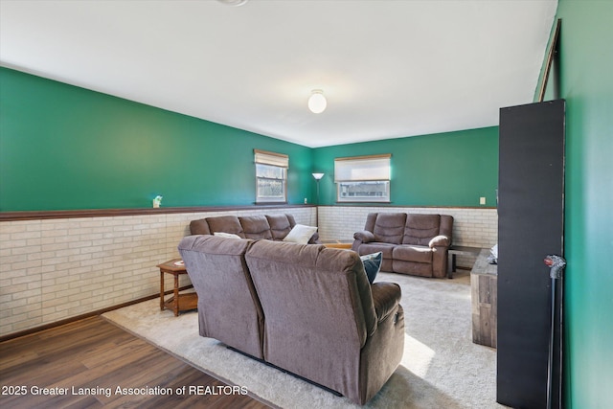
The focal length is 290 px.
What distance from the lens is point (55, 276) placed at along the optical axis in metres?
3.10

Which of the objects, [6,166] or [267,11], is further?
[6,166]

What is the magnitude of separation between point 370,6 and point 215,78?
1.84 metres

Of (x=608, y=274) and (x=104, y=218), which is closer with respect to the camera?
(x=608, y=274)

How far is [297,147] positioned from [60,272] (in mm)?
4967

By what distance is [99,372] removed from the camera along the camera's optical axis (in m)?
2.26

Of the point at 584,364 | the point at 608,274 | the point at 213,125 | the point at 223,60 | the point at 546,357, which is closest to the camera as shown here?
the point at 608,274

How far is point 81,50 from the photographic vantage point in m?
2.55

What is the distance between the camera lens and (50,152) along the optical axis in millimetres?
3158

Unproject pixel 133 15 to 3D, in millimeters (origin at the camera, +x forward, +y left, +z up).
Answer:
(2059, 1214, 1325)

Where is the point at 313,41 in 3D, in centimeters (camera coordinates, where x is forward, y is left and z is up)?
(237, -6, 132)

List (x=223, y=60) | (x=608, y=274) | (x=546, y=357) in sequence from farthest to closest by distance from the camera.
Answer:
(x=223, y=60) > (x=546, y=357) > (x=608, y=274)

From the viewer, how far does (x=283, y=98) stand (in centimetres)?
376

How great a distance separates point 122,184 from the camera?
148 inches

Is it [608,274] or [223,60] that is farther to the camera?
[223,60]

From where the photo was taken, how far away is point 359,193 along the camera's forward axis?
6.81 metres

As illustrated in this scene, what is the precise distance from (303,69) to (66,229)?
3036 millimetres

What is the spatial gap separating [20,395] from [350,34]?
3.49 m

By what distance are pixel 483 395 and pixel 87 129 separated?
457 cm

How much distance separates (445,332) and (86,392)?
9.87ft

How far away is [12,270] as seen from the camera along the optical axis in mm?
2834

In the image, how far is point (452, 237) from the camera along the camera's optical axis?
5.49m

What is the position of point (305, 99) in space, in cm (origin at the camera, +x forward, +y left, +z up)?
(379, 2, 136)
